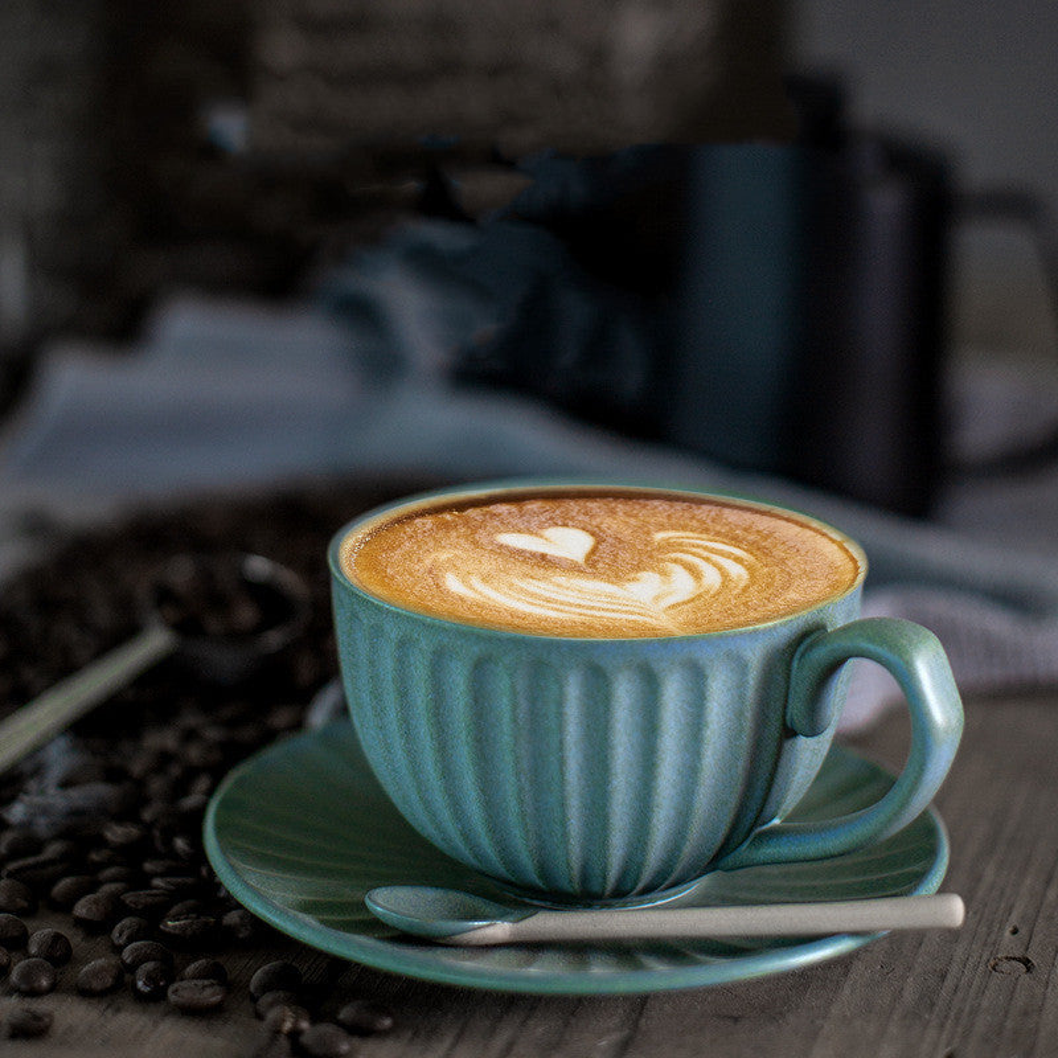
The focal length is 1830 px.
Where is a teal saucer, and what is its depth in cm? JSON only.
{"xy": [364, 843], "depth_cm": 41.5}
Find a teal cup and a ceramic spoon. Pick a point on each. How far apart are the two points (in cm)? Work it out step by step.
Teal cup: at (626, 732), depth ~ 36.5 cm
Ceramic spoon: at (644, 922), depth ~ 36.1 cm
Difference in the image plane ~ 3.7 cm
Depth difference = 36.5 - 36.1 = 0.4 cm
Total distance = sqrt(difference in the image plane**2 + depth difference**2) = sqrt(3.7**2 + 0.4**2) = 3.7 cm
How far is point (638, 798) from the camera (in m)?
0.372
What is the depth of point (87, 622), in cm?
59.6
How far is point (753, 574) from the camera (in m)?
0.406
